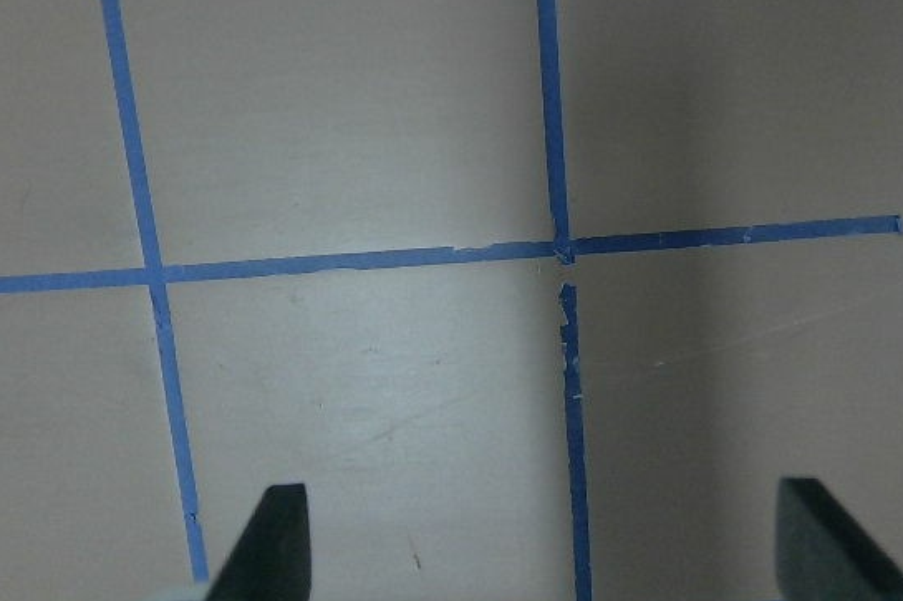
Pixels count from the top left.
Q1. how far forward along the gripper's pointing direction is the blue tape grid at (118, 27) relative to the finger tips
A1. 28.0 centimetres

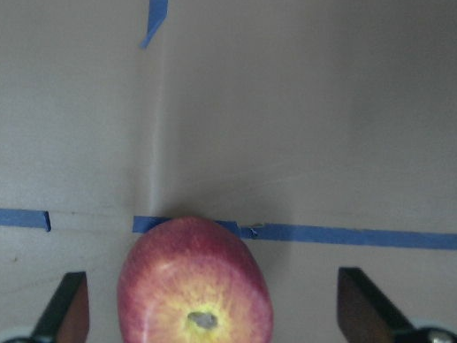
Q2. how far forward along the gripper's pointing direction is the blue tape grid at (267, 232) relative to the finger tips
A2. 7.8 centimetres

